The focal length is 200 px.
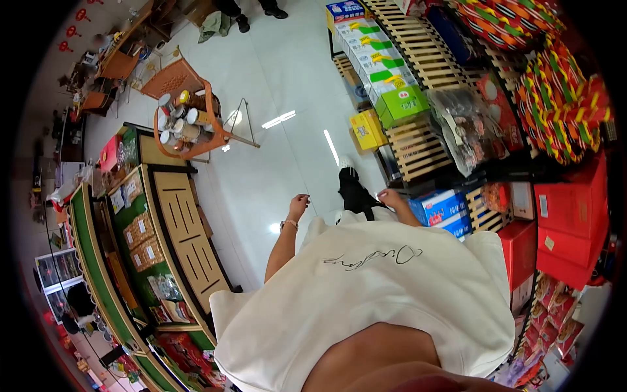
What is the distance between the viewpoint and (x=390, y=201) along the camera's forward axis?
0.66m

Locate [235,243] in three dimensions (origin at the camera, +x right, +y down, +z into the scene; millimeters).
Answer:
(-724, 406, 1618)

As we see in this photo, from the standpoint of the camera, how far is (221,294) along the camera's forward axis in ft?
0.94

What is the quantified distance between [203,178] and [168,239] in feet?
2.42

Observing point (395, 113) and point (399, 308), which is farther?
point (395, 113)

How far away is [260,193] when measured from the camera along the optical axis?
61.93 inches

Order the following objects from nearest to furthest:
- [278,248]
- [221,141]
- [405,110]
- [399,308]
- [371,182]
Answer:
1. [399,308]
2. [278,248]
3. [405,110]
4. [221,141]
5. [371,182]

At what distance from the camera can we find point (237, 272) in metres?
1.62

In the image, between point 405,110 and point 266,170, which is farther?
point 266,170

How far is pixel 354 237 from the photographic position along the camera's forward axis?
1.258ft

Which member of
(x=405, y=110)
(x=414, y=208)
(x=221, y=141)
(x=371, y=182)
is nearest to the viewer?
(x=405, y=110)

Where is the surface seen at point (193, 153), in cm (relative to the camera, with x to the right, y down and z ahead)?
(-84.5, -29.6, 114.3)

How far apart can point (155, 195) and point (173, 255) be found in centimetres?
44.1

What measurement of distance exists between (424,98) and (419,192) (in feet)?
1.57

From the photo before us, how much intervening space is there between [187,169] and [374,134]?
1.55m

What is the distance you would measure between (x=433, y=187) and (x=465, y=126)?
1.419ft

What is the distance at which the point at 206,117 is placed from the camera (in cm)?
92.8

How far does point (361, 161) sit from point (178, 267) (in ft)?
4.81

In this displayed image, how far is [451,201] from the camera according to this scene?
761 mm

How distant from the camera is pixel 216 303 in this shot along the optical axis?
264mm

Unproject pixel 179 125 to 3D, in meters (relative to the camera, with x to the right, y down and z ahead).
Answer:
(-0.739, -0.379, 0.828)

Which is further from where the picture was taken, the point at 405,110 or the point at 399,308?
the point at 405,110

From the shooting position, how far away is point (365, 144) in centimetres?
115.9
